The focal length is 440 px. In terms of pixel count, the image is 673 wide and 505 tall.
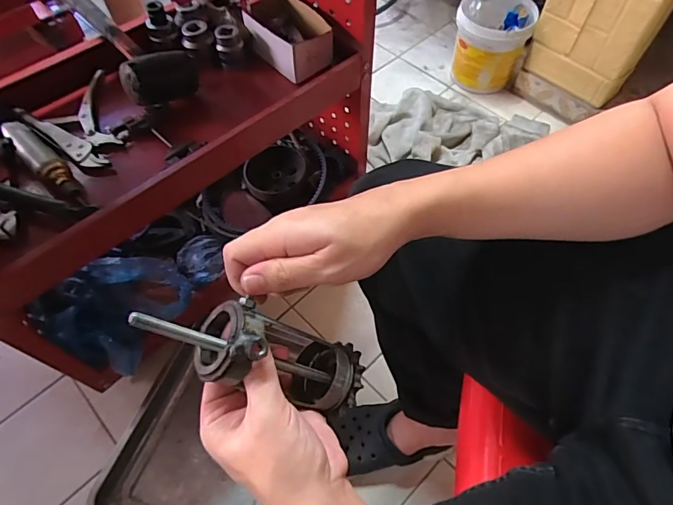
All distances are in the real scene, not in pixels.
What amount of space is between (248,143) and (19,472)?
26.23 inches

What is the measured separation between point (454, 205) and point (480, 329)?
0.150 m

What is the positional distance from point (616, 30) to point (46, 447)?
139.6cm

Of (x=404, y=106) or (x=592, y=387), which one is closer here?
(x=592, y=387)

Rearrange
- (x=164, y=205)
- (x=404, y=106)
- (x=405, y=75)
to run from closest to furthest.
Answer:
(x=164, y=205) < (x=404, y=106) < (x=405, y=75)

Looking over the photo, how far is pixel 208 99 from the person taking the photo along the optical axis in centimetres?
72.5

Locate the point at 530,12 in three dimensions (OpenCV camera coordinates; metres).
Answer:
(0.483, -0.595, 1.097)

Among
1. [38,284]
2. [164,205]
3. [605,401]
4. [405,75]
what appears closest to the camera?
[605,401]

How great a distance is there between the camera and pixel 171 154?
0.632 m

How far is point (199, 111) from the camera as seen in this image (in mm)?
706

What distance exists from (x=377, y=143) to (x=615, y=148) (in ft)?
2.749

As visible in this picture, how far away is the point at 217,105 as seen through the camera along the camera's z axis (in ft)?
2.391

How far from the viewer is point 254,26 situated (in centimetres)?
70.8

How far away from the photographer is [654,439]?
304 mm

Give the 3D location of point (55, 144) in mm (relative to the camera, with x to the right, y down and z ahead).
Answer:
(-402, -155, 631)

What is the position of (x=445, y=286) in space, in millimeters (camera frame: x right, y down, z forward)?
(101, 32, 408)

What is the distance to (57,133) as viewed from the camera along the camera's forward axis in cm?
64.0

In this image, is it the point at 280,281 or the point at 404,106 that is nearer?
the point at 280,281

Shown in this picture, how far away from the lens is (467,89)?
1.248 metres

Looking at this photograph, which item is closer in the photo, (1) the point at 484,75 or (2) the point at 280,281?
(2) the point at 280,281

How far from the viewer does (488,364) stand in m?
0.394

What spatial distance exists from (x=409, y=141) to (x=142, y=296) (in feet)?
2.335

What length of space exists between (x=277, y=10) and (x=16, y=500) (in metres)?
0.915
